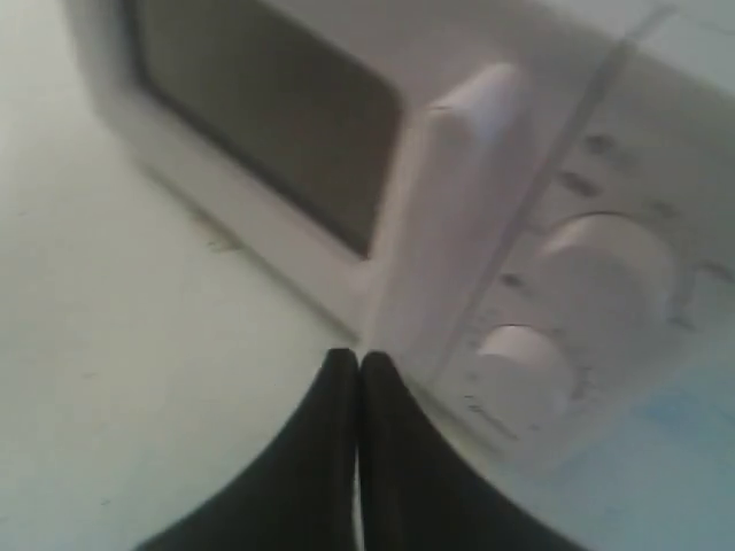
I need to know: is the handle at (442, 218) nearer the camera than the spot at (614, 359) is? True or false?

true

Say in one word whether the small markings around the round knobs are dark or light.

Dark

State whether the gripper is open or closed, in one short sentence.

The gripper is closed.

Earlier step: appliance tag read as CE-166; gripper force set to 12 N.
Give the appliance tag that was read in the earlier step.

CE-166

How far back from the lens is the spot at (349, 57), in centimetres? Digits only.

23.8

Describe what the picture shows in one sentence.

A blurry view of a white microwave with a dark window, a vertical handle and two round knobs, with a black gripper at the bottom edge.

